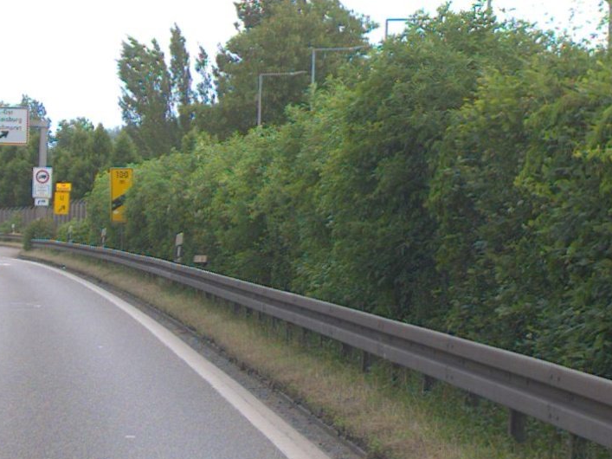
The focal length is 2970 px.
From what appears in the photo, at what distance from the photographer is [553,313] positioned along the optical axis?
19.8 meters

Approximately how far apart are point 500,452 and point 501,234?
6.28 meters

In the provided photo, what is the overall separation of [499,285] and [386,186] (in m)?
4.07

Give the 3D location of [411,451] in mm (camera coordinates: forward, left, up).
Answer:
(18489, -655, -1369)

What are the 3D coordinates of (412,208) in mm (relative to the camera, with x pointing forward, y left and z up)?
(27329, -975, 192)

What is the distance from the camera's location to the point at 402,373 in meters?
23.3

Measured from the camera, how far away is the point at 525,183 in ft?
72.1

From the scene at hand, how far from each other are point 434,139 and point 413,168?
386 millimetres

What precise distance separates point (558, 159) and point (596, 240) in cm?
117

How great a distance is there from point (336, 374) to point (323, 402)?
78.5 inches

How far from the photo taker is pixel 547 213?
2113cm

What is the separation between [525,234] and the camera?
2198 cm

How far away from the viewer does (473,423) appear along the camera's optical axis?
19280 millimetres

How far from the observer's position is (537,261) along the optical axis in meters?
21.5

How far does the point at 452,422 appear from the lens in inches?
787

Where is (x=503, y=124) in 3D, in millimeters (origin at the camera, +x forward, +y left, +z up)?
(23842, -1574, 832)

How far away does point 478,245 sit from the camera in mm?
24176

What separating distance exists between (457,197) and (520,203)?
10.7 ft
